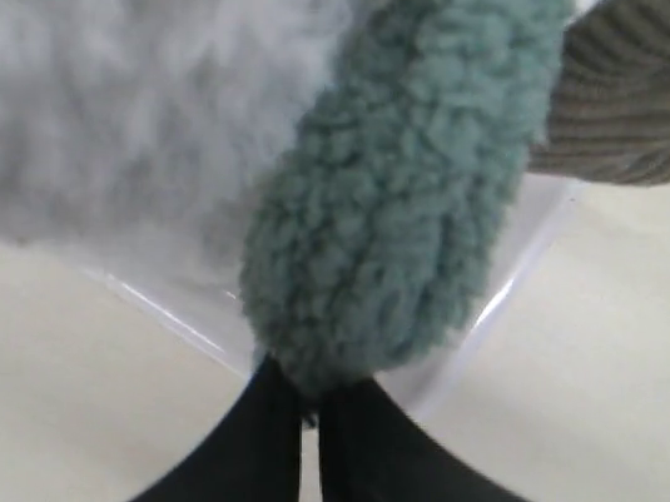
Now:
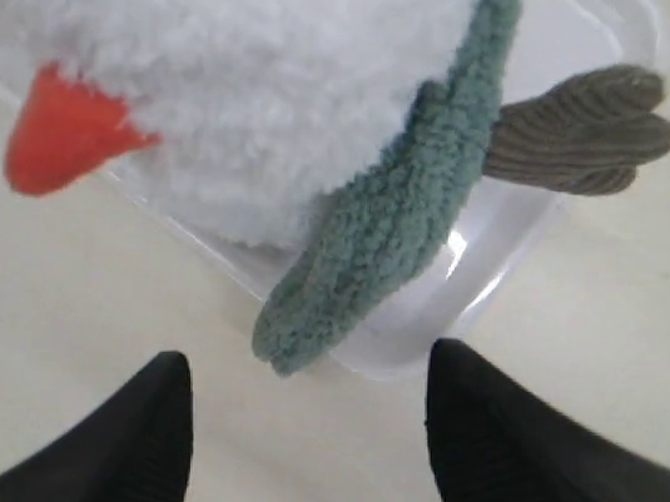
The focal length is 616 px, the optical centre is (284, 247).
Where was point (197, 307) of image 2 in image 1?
[117, 360]
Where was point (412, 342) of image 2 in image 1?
[397, 386]
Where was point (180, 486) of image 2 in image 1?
on the gripper
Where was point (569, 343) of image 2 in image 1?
[596, 375]
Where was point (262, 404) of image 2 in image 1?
hidden
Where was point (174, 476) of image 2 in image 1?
on the gripper
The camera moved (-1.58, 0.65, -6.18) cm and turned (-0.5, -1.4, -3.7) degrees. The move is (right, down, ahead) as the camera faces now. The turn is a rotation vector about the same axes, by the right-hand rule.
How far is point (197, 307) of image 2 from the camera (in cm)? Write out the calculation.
Match in image 1: (117, 360)
Lens distortion: small
Corrected for the turn = (117, 360) rotated by (0.5, 1.4, 3.7) degrees = (127, 343)
Shift in x = 127 - 197 = -70 px
Pixels from centre = 127 - 284 = -157 px
Depth = (focal length * move right - pixels from centre * move ahead) / shift = (616 * (-1.58) - (-157) * (-6.18)) / (-70) = (-973.28 - 970.26) / (-70) = -1943.54 / (-70) = 27.8 cm
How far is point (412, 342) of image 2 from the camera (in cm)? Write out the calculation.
Match in image 1: (397, 386)
Lens distortion: small
Corrected for the turn = (397, 386) rotated by (0.5, 1.4, 3.7) degrees = (403, 388)
Shift in y = 388 - 342 = 46 px
Pixels from centre = 388 - 247 = 141 px
Depth = (focal length * move down - pixels from centre * move ahead) / shift = (616 * 0.65 - 141 * (-6.18)) / 46 = (400.4 - (-871.38)) / 46 = 1271.78 / 46 = 27.6 cm
